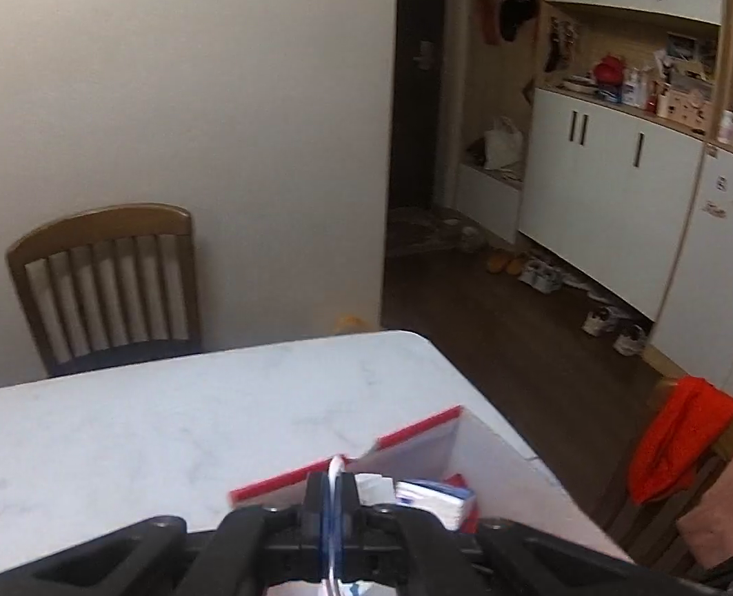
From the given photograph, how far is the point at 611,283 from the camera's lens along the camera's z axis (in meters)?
2.12

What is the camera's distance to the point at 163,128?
1073 millimetres

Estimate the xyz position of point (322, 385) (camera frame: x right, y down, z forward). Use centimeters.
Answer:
(-5.1, 10.2, 59.5)

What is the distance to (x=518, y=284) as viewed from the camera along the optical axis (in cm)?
253.2

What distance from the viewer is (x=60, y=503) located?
0.41 metres

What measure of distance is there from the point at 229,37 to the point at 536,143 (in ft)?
5.88

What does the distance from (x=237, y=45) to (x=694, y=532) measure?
126.2cm

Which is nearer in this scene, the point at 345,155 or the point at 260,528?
the point at 260,528

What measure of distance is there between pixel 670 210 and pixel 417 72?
1.70m

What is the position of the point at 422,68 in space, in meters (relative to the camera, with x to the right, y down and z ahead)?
(0.340, -1.366, 2.834)

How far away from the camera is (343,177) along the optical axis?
1321 mm

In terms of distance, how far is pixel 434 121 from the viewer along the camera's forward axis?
3028 mm

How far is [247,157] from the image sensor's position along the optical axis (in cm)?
119.0

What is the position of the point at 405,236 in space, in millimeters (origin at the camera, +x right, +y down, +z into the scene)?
(218, -347, 2904)

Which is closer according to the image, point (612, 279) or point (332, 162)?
point (332, 162)

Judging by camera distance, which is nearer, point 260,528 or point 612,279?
point 260,528

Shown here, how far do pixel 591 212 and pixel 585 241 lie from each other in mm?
147

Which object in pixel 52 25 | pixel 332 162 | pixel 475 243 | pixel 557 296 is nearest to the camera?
pixel 52 25

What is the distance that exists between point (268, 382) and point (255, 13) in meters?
0.89

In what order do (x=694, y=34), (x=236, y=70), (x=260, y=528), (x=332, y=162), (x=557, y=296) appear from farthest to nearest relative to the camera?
(x=557, y=296), (x=694, y=34), (x=332, y=162), (x=236, y=70), (x=260, y=528)

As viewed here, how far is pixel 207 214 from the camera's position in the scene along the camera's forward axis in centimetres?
121.1

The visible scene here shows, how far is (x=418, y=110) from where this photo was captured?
2953 mm

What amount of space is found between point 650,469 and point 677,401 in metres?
0.10
